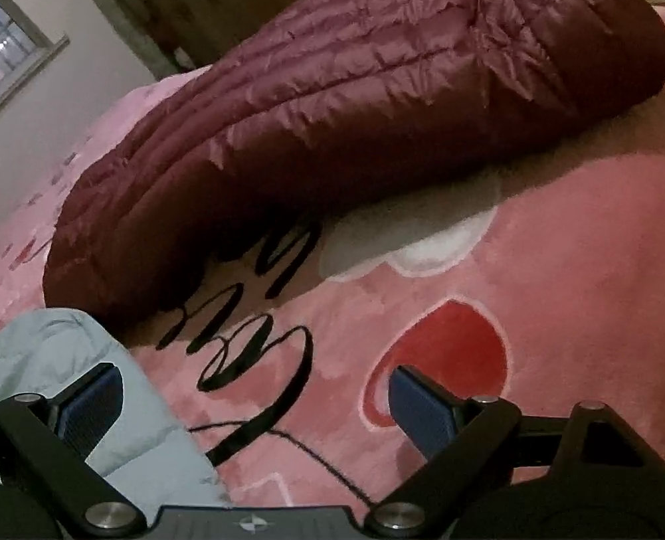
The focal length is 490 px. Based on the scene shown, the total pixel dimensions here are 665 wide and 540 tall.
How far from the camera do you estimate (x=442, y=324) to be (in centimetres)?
21.8

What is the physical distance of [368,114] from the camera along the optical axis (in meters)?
0.25

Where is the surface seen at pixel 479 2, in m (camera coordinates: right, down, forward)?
(0.096, -0.168, 0.270)

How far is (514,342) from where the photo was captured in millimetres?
190

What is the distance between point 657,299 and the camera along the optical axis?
16.4cm

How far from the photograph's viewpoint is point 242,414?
252 millimetres

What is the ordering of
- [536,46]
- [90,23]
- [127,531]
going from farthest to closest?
[90,23]
[536,46]
[127,531]

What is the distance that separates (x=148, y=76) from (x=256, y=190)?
8.280 ft

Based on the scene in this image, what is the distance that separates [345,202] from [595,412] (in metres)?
0.23

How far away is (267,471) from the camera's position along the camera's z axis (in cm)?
21.5

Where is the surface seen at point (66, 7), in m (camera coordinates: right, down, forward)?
(-1.353, -1.388, 2.039)

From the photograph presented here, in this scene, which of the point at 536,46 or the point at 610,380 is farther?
the point at 536,46

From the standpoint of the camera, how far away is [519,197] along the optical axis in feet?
0.79

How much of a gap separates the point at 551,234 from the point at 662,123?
10.0 centimetres

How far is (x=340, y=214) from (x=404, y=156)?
75 mm

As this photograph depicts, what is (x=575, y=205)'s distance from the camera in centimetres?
21.6

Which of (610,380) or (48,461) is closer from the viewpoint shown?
(48,461)

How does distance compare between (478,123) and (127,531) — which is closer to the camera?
(127,531)

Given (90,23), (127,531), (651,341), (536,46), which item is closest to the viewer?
(127,531)

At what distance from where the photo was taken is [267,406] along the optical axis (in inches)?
9.66

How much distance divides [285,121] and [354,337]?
12.2 centimetres

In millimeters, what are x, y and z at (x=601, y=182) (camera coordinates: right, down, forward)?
(133, -43, 215)

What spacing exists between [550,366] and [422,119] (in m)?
0.14
